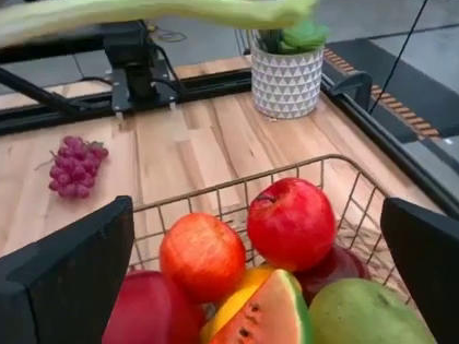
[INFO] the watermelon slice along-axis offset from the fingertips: 0.054 metres
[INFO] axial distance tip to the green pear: 0.074 metres
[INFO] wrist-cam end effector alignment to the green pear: right 0.071 metres, down 0.118 metres
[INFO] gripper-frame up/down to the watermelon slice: down 0.101 metres
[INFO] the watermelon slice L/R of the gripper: right
